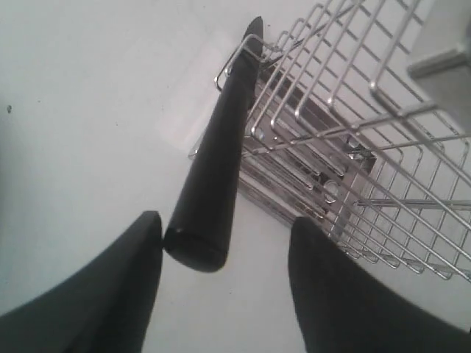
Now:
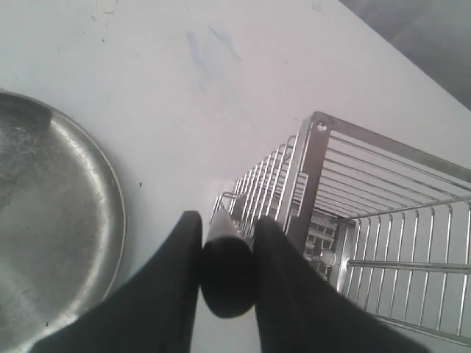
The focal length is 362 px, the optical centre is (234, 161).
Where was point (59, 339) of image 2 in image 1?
on the gripper
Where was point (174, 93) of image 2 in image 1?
out of view
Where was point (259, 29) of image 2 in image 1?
out of view
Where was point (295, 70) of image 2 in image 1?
out of view
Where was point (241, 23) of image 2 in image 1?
out of view
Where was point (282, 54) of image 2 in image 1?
out of view
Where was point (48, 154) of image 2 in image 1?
out of view
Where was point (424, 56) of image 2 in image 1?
out of view
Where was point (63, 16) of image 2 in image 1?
out of view
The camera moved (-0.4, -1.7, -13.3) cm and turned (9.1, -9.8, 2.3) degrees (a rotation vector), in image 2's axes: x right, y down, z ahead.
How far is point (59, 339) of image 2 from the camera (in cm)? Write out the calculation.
Same point in image 1: it moves with the camera, so can't triangulate
Depth by eye ≈ 5.9 cm
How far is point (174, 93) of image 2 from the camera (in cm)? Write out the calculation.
Same point in image 1: out of view, so can't triangulate
Depth by eye ≈ 40.3 cm
